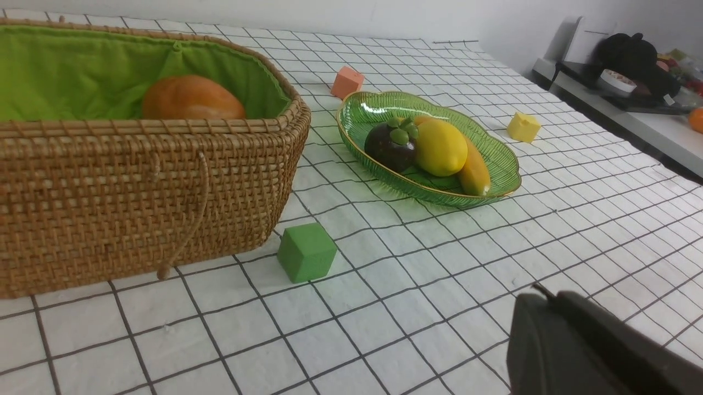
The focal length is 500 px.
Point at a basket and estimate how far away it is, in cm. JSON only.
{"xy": [110, 187], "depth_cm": 32.1}
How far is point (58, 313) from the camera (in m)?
0.344
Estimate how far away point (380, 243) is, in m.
0.514
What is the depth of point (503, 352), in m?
0.445
